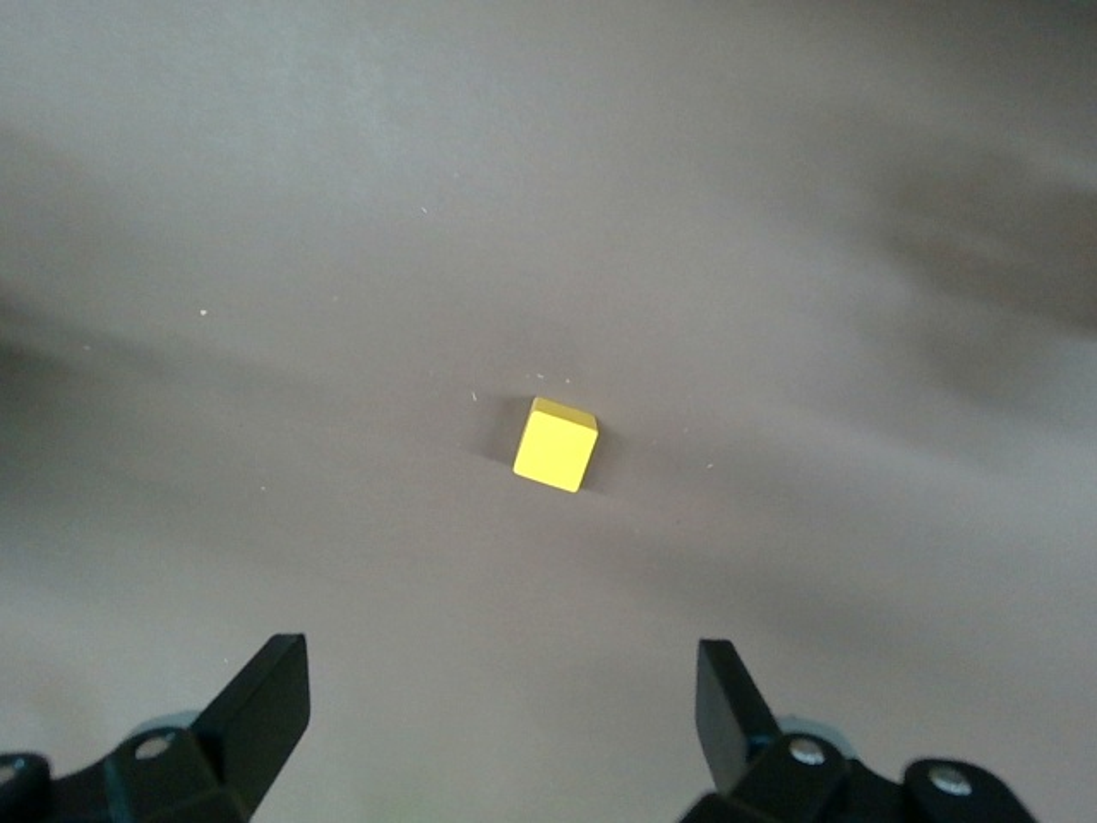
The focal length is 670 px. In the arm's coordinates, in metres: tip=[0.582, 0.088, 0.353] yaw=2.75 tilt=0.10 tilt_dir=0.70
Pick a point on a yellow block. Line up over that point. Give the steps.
Yellow block: pixel (561, 432)
Where the gripper would land: (556, 395)
Gap right in the picture ~ 0.005 m
Gap up in the picture ~ -0.018 m
Picture right, in the arm's axes = (cos(yaw), sin(yaw)) = (cos(2.75), sin(2.75)) = (-0.924, 0.382)
Picture up, in the arm's axes = (-sin(yaw), cos(yaw)) = (-0.382, -0.924)
Move = gap right * picture right + gap up * picture up = 0.005 * (-0.924, 0.382) + (-0.018) * (-0.382, -0.924) = (0.002, 0.019) m
Goal = tip + move = (0.582, 0.088) + (0.002, 0.019) = (0.584, 0.107) m
Length of the move = sqrt(0.002**2 + 0.019**2) = 0.019 m
Lined up before the move (within 0.02 m)? 0.019 < 0.02, so yes
